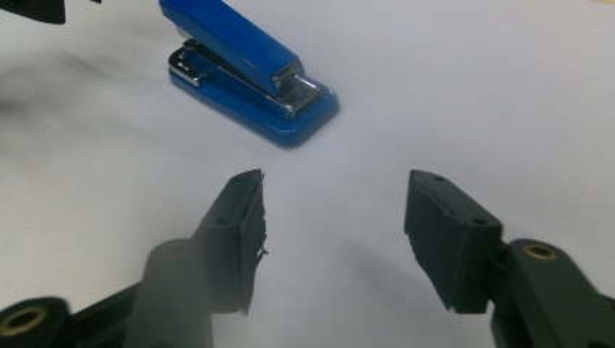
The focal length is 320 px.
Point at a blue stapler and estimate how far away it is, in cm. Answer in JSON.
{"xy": [274, 89], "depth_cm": 17.4}
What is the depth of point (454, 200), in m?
0.078
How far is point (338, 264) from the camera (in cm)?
13.7
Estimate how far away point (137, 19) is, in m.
0.317
